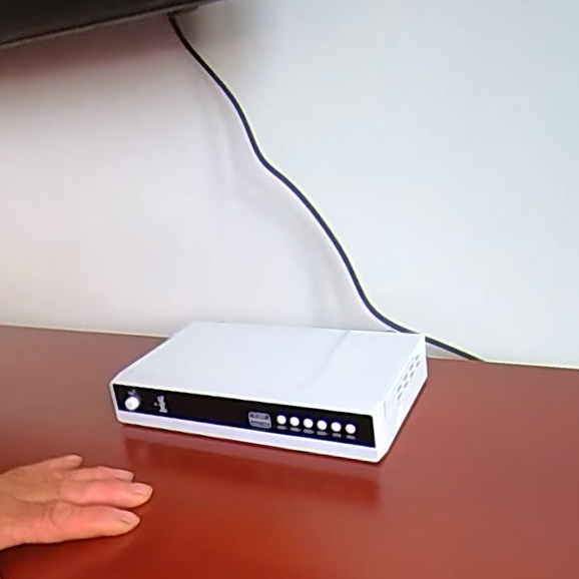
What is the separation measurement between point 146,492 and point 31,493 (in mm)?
67

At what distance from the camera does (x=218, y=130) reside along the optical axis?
0.639 metres

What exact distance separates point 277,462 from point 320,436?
43mm

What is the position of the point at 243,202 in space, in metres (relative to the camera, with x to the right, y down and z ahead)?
(-0.050, -0.095, 0.658)

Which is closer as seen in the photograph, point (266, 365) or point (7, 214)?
point (266, 365)

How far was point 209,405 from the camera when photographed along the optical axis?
430 millimetres

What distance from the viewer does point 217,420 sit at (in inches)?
16.97

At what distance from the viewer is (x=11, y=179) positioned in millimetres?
994

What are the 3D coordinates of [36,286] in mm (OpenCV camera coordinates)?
(-422, -4, 1002)

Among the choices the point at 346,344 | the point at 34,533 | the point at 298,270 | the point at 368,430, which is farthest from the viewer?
the point at 298,270

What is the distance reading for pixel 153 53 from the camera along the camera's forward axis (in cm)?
67.7

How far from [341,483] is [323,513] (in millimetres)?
29

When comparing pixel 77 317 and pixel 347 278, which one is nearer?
pixel 347 278

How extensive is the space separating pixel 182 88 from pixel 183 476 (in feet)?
1.394

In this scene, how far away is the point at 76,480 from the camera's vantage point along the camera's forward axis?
38.0 cm

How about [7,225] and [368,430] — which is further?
[7,225]

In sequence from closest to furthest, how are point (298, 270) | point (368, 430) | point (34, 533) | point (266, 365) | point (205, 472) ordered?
1. point (34, 533)
2. point (368, 430)
3. point (205, 472)
4. point (266, 365)
5. point (298, 270)

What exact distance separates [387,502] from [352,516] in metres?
0.027

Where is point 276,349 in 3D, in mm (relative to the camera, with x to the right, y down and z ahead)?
(-12, 56, 568)

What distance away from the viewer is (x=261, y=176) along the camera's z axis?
0.596 meters

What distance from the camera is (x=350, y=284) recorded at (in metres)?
0.600

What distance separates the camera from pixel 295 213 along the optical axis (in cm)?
60.2

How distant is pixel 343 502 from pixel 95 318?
2.107 feet
